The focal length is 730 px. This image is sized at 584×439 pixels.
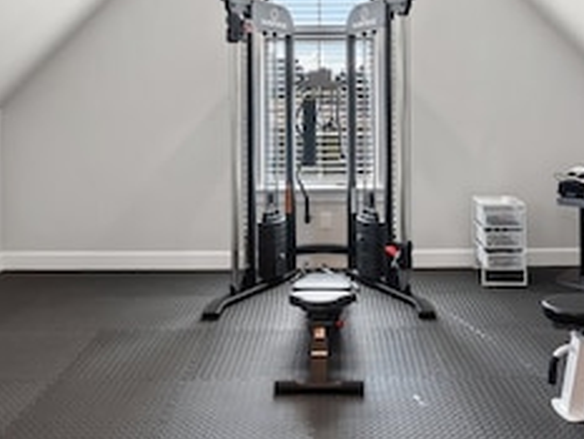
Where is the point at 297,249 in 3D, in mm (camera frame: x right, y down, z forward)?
(43, 159, 4605)

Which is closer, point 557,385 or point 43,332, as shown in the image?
point 557,385

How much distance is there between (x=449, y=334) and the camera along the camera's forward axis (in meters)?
3.85

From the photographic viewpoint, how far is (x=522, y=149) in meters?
5.06

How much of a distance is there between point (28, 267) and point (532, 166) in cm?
361

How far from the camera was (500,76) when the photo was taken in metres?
4.99

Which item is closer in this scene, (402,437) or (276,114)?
(402,437)

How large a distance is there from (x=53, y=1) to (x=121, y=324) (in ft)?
6.25

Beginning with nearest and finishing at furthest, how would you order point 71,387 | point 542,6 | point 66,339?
point 71,387 < point 66,339 < point 542,6

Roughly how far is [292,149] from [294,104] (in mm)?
372

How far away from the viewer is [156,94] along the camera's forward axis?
518 centimetres

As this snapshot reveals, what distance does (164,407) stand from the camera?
3095 millimetres

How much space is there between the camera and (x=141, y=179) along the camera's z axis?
528 cm

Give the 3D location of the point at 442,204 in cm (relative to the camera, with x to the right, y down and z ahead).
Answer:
(107, -12, 516)

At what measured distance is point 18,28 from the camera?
4228mm

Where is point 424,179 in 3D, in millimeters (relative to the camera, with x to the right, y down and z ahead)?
(947, -300, 5143)

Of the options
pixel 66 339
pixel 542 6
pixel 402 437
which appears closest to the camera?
pixel 402 437

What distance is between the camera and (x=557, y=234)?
5.11 metres

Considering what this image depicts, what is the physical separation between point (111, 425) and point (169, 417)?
21 cm

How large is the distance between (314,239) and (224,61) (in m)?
1.41

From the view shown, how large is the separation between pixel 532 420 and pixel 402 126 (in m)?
1.99

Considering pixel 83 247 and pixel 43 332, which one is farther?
pixel 83 247

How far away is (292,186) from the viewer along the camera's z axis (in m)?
4.53
